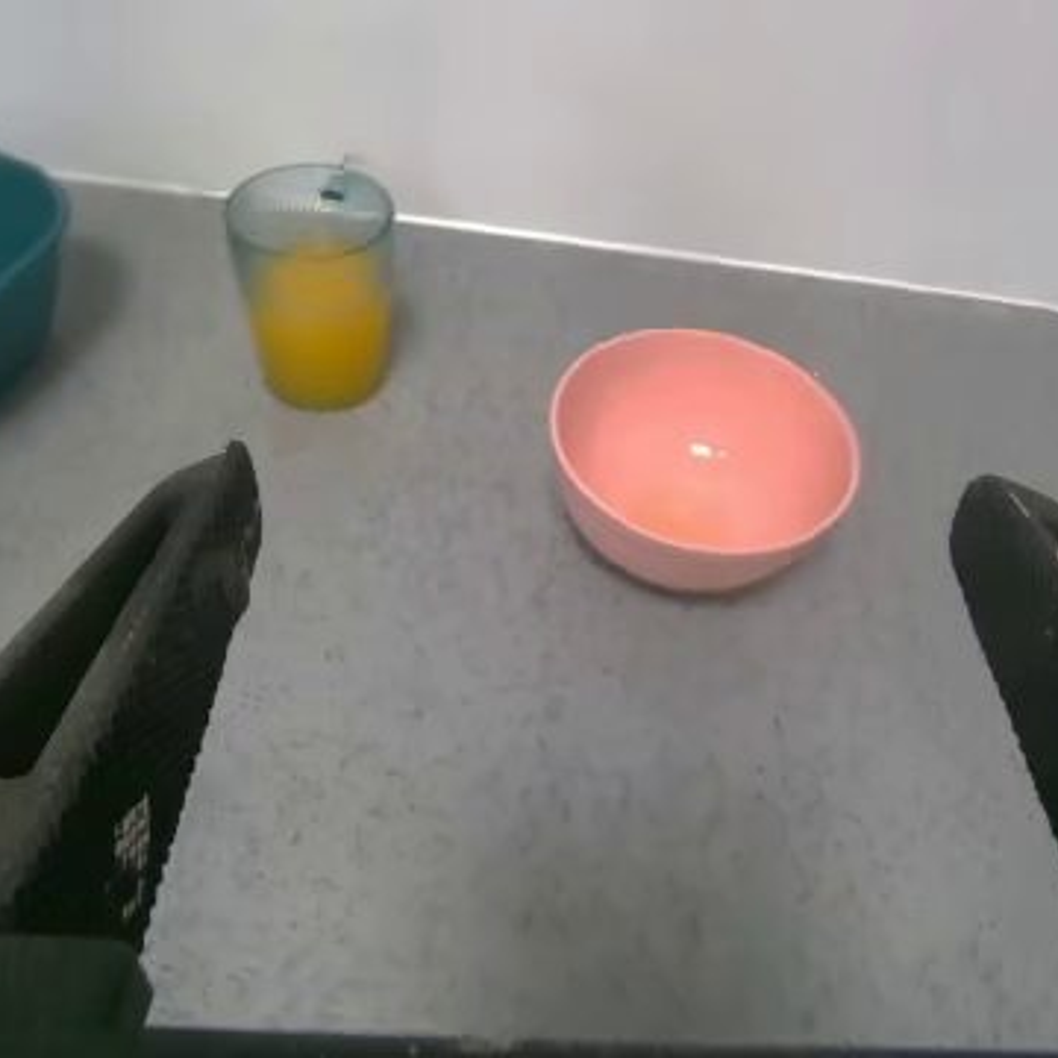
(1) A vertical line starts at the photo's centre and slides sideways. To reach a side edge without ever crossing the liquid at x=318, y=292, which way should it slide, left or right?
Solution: Right.
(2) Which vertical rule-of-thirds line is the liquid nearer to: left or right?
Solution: Left.
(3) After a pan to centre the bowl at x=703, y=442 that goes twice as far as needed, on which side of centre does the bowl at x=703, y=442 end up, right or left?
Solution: Left.
